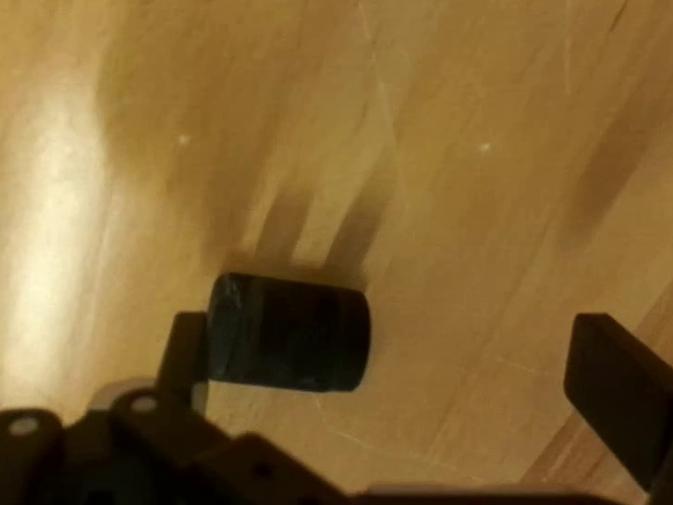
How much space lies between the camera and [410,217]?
17.7cm

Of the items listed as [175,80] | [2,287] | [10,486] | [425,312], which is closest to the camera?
[10,486]

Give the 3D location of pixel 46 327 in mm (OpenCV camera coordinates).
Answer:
(-78, 20, 176)

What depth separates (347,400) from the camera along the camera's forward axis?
209 millimetres

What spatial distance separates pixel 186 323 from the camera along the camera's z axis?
14.6 centimetres

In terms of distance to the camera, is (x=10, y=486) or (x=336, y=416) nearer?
(x=10, y=486)

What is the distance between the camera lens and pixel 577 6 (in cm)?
15.5

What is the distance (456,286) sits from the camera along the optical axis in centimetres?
19.3

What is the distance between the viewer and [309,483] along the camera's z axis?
8.9 centimetres

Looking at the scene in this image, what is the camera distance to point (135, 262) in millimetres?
169

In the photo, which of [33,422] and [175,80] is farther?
[175,80]

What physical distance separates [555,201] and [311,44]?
0.078m

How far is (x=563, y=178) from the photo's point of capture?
179 millimetres

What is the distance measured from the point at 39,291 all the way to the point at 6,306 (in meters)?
0.010

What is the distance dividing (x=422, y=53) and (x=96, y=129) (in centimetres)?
7.5

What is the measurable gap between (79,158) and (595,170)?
0.128 m

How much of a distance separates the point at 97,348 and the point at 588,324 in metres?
0.125

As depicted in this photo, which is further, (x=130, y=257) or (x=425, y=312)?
(x=425, y=312)

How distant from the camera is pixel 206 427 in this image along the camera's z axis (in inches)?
4.21

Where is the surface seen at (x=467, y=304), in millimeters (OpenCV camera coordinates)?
(37, 15, 197)

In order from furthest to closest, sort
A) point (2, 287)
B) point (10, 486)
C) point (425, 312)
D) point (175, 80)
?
point (425, 312)
point (2, 287)
point (175, 80)
point (10, 486)

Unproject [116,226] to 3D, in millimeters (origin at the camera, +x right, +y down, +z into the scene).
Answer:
(-54, -7, 163)

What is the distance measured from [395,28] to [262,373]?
3.36 inches
